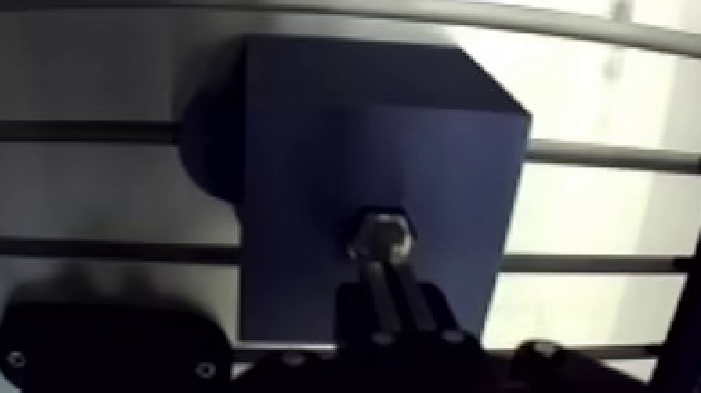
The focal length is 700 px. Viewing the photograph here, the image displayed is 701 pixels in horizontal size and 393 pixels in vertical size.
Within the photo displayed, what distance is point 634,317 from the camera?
0.306 m

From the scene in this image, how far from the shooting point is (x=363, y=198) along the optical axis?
0.182 m

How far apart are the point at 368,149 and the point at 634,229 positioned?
0.161 m

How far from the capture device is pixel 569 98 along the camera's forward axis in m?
0.252

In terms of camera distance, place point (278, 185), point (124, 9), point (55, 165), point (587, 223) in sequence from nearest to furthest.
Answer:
point (278, 185) < point (124, 9) < point (55, 165) < point (587, 223)

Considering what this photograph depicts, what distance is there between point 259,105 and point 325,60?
0.134ft

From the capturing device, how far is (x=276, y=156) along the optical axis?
174 mm

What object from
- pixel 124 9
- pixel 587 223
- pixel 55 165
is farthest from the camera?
pixel 587 223

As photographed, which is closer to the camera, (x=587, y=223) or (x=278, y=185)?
(x=278, y=185)

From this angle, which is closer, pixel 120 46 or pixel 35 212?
pixel 120 46

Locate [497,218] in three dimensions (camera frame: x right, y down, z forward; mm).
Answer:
(41, 6, 189)

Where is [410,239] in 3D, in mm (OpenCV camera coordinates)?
(16, 12, 185)

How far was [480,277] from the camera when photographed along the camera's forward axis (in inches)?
7.77

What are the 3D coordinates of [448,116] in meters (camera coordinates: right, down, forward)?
(0.025, -0.020, 0.175)

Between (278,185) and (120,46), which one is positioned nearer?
(278,185)

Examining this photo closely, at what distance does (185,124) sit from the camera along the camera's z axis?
232 mm

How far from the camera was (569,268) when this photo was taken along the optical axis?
29.1cm

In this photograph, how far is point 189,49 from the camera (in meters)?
0.228

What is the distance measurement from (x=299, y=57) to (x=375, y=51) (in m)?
0.027

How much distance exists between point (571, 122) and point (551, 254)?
63mm

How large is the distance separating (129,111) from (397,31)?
0.318 feet

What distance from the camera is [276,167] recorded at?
17.5cm
